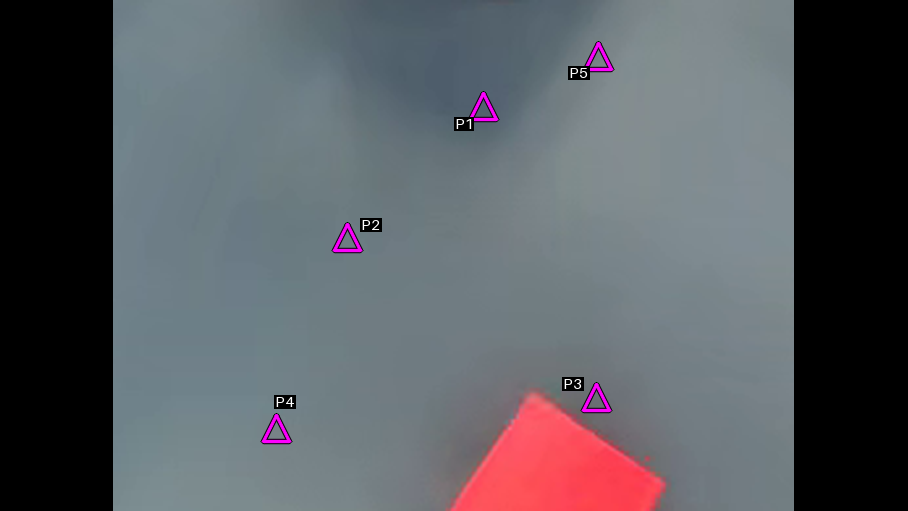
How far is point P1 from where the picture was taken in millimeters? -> The z-distance from the camera to point P1 is 239 millimeters.
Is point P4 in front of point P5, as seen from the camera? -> yes
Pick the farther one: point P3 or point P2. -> In terms of distance to the camera, between point P3 and point P2 the larger belongs to point P2.
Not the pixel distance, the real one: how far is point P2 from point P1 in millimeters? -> The Euclidean distance from point P2 to point P1 measures 66 millimeters.
